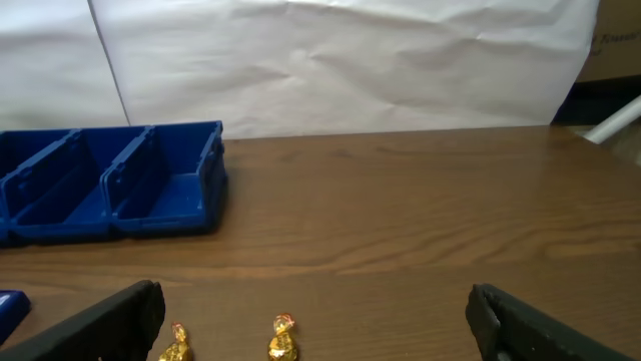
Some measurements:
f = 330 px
Q: Depth of the cardboard box located at (616, 40) from the viewer? Report lengths in mm.
A: 598
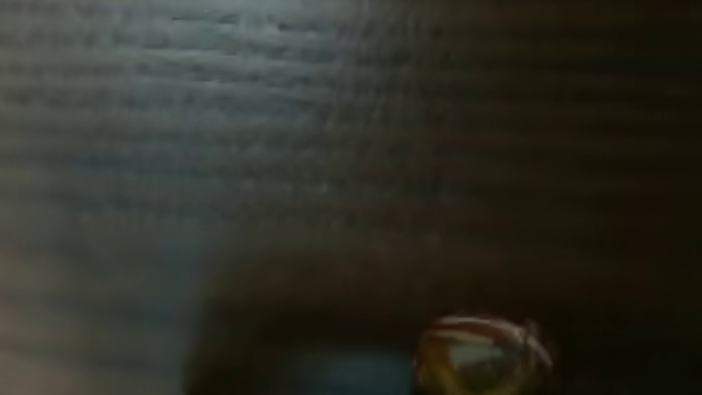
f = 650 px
Q: Depth of the spot at pixel (639, 382) from the viewer? Report lengths in mm.
A: 86
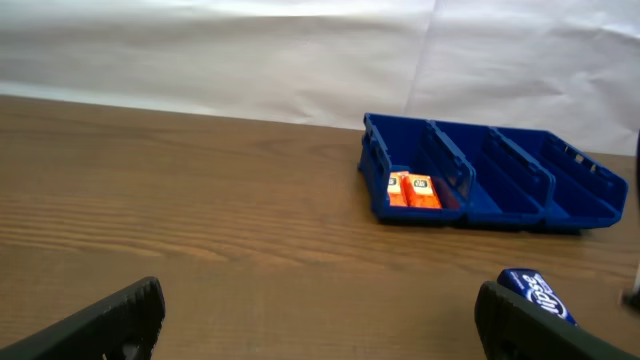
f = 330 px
Q: Depth of the spot at pixel (585, 98) from the viewer? Report lengths in mm.
A: 600
